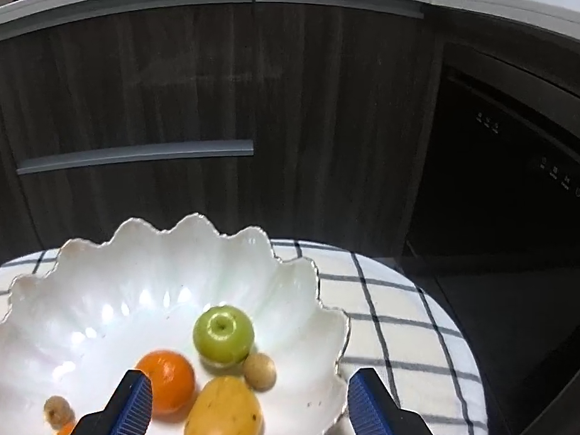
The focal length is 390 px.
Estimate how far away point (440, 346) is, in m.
0.326
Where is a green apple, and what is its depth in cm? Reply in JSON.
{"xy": [224, 333], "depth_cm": 28.5}
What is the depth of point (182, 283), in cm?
36.3
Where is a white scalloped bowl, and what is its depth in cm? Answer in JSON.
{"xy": [129, 296], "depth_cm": 35.5}
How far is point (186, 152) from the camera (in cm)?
82.1
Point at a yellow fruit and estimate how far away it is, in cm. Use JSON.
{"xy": [224, 421], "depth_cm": 23.4}
